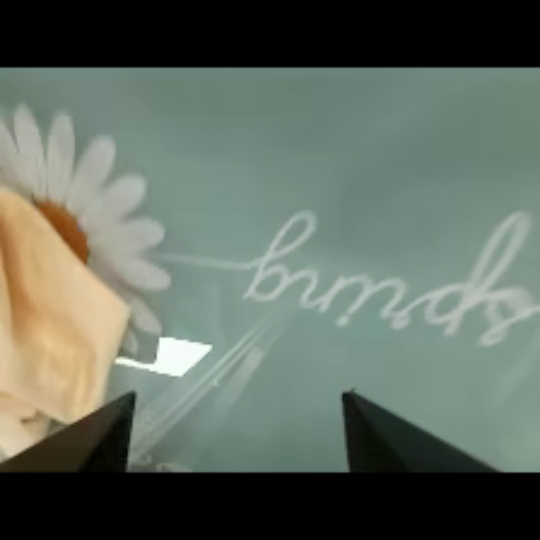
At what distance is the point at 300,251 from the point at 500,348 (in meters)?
0.077

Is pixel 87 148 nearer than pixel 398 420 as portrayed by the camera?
No

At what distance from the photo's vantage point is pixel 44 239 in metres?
0.240

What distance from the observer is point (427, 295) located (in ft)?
0.632

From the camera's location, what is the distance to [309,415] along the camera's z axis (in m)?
0.239

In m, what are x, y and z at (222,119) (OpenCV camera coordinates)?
(-0.004, -0.065, 0.199)

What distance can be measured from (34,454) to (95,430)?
0.82 inches

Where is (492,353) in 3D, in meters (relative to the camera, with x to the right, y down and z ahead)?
(0.089, 0.018, 0.191)

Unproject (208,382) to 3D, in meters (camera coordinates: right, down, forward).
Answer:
(-0.012, 0.038, 0.258)

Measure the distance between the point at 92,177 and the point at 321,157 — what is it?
0.103 metres

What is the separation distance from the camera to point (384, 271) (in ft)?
0.643

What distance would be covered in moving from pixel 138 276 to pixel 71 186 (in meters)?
0.049

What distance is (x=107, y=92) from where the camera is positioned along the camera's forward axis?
0.711 ft

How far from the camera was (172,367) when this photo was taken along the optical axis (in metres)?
0.265

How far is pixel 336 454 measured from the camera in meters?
0.240

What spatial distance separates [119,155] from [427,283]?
131 mm

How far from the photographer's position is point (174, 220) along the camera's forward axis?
22.8cm

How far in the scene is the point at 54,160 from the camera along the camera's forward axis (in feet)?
0.798

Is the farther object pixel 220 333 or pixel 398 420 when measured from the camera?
pixel 220 333
